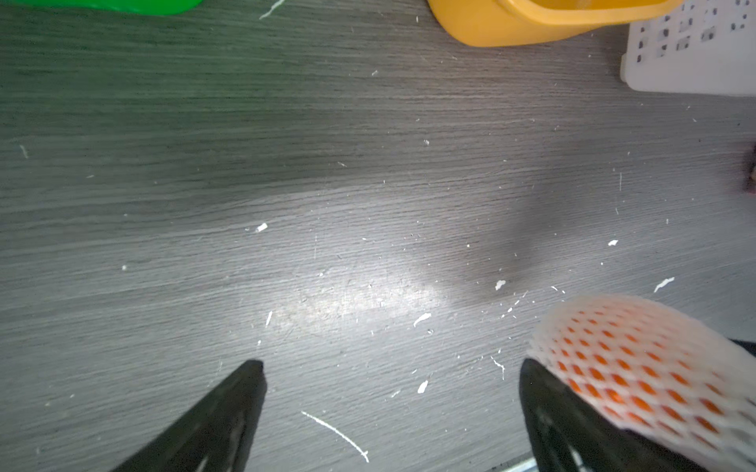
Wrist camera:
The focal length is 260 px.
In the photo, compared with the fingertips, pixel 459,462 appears lower.
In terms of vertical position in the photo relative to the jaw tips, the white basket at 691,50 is further up.
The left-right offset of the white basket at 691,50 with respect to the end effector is 19.9 cm to the right.
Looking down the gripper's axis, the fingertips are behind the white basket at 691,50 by 13.8 cm.
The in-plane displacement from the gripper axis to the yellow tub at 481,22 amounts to 5.1 cm to the right and 11.6 cm up.
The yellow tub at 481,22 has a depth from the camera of 13.9 cm.
